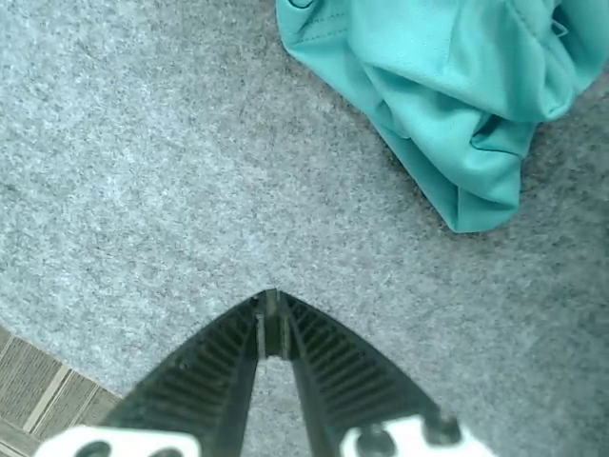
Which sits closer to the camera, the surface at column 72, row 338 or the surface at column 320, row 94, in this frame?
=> surface at column 320, row 94
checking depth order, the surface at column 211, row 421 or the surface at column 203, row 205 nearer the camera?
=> surface at column 211, row 421
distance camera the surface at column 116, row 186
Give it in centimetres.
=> 21.6
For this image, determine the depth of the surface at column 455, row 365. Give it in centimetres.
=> 23.2
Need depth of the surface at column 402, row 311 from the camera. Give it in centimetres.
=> 22.6
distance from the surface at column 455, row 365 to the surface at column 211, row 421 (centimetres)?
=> 18.2
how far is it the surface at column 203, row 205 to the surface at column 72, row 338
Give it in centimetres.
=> 11.0
